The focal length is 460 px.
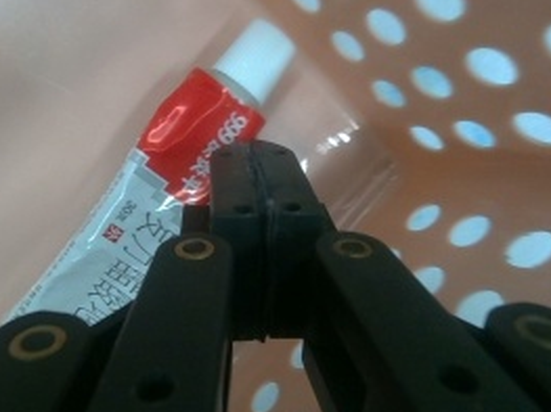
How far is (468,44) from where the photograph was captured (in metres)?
0.08

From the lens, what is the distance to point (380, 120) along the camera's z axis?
12.4 cm

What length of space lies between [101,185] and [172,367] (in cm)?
7.7

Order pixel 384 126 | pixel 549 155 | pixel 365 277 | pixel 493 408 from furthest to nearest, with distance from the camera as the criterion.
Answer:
1. pixel 384 126
2. pixel 549 155
3. pixel 365 277
4. pixel 493 408

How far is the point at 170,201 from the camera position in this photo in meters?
0.10

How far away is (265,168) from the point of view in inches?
3.50

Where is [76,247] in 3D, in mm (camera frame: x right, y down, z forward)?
(-45, 10, 99)

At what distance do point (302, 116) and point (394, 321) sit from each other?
8.0 cm

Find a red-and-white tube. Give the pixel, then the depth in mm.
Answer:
(126,218), 100 mm

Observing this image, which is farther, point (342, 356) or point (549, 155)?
point (549, 155)

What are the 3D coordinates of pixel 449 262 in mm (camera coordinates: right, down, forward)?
(38, 12, 104)

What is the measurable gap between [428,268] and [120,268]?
0.231 ft

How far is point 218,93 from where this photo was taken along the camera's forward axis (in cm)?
10.1

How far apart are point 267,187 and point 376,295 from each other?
0.096ft

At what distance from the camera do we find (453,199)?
11.3cm

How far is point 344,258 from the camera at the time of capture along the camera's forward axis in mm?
71

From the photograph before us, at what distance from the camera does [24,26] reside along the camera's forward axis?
4.07 inches

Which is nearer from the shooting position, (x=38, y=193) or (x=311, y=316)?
(x=311, y=316)
